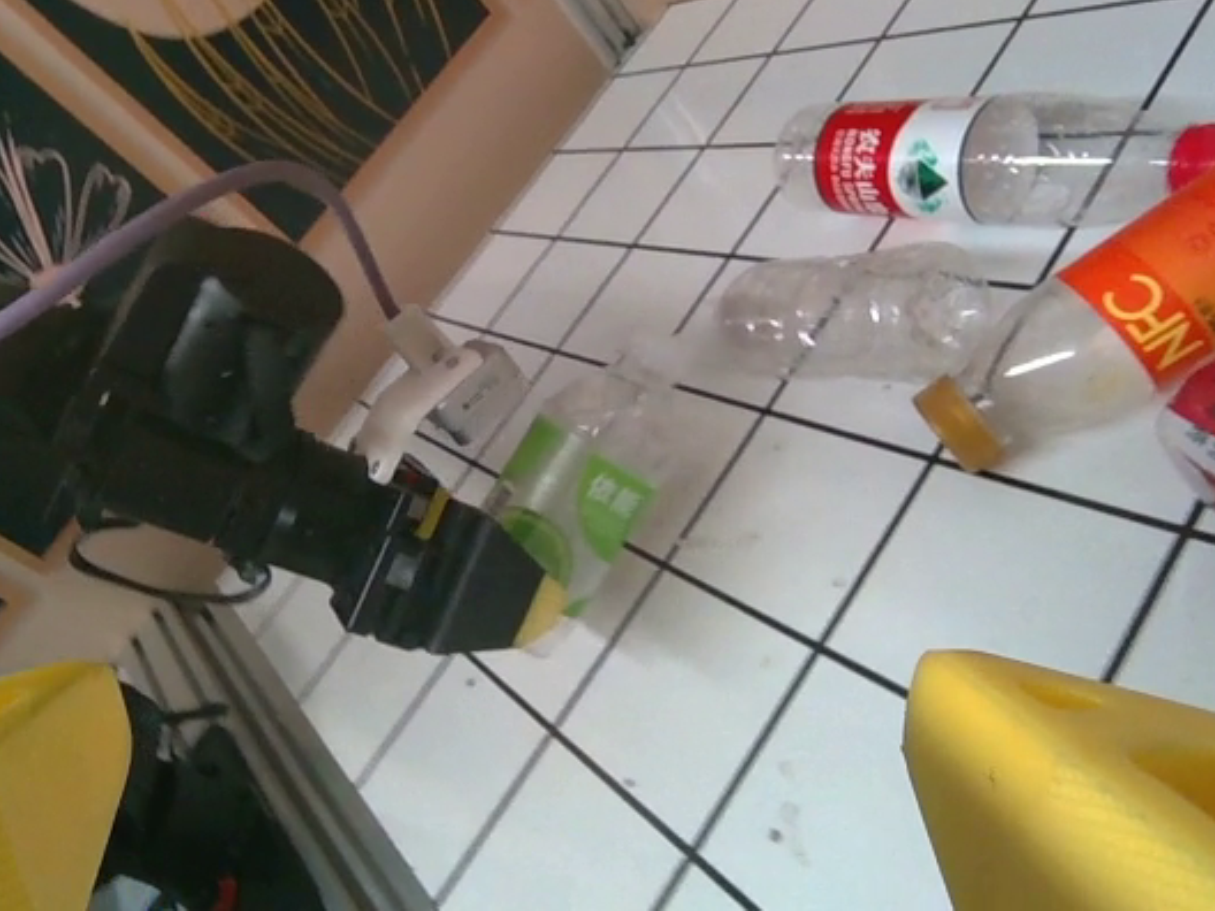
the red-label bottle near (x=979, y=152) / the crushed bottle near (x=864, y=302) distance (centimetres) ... 9
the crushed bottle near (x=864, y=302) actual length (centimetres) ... 14
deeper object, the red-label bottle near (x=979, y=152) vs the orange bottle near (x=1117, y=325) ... red-label bottle
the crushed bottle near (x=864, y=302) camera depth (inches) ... 19
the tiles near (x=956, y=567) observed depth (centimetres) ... 37
